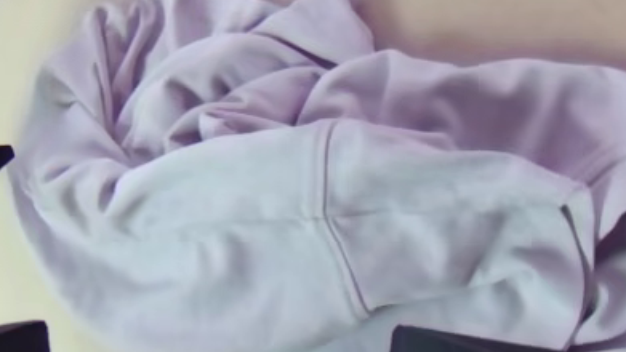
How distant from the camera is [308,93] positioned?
24.6 cm

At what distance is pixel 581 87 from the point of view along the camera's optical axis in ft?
0.649

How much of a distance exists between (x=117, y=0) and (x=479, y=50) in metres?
0.296

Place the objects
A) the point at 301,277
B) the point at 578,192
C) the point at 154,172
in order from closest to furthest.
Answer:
the point at 578,192 < the point at 301,277 < the point at 154,172

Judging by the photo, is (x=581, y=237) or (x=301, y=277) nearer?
(x=581, y=237)

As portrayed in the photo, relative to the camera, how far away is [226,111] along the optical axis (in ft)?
0.792

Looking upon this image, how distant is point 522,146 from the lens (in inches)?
8.03

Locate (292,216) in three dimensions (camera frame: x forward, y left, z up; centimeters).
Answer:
(19.6, 0.7, -1.5)

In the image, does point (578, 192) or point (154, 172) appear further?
point (154, 172)

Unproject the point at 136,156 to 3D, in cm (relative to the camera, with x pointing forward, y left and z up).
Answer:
(28.0, 9.2, 1.1)

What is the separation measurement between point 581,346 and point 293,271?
0.381 feet

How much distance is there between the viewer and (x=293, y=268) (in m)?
0.200

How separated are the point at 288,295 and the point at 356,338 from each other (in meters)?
0.055

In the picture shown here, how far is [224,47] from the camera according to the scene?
26.3 cm

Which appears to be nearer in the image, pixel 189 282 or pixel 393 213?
pixel 393 213

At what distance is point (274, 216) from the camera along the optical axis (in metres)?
0.200

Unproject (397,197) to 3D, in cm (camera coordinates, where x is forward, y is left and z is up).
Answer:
(18.3, -2.8, -0.7)

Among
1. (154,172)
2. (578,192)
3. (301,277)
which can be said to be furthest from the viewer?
(154,172)

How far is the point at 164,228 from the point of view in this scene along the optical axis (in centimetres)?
23.2

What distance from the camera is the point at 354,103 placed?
227 millimetres

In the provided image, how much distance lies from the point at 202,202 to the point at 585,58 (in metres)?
0.171

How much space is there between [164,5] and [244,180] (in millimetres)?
202

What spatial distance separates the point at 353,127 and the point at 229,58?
100mm
